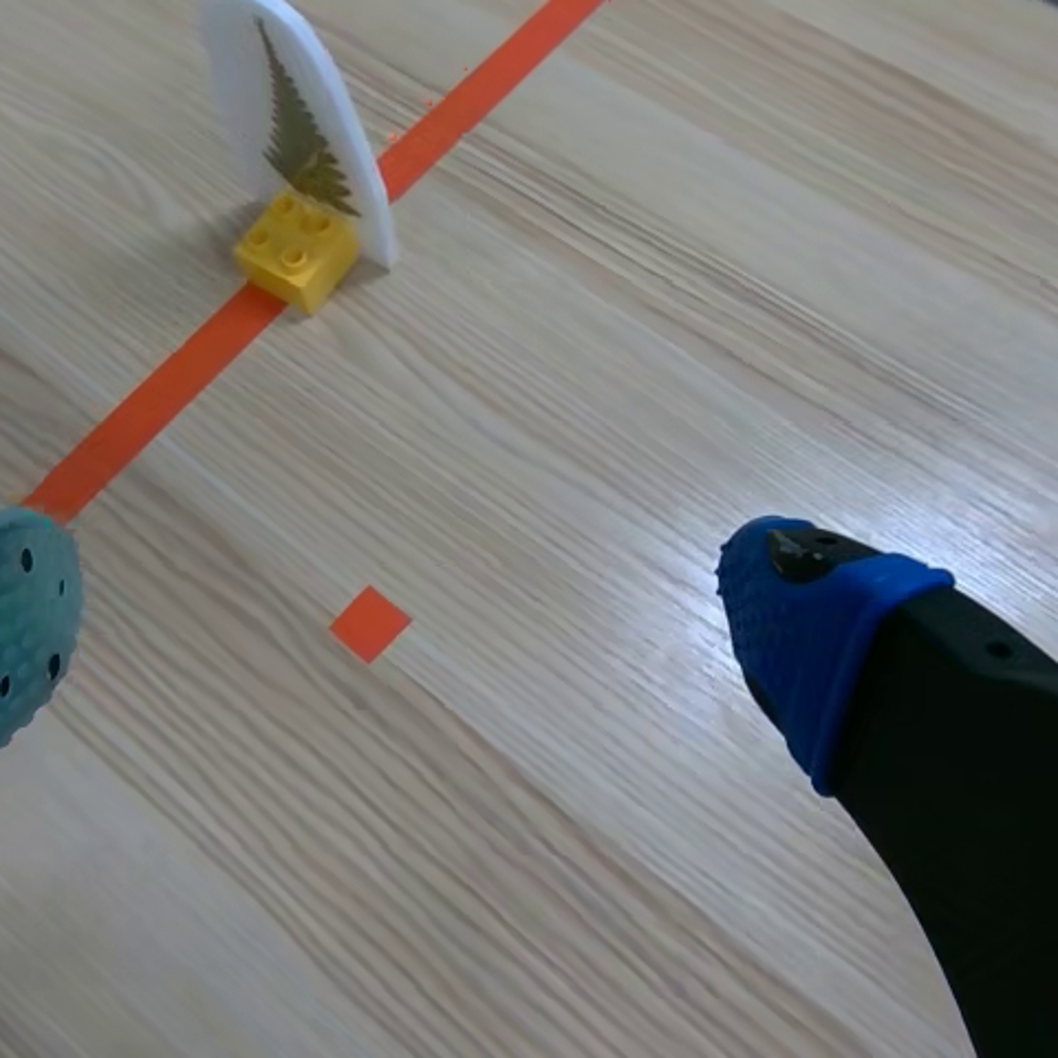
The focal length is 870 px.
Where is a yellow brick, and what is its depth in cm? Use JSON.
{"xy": [298, 252], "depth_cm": 30.8}
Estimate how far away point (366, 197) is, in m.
0.293
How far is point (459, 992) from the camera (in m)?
0.244
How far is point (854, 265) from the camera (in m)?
0.329
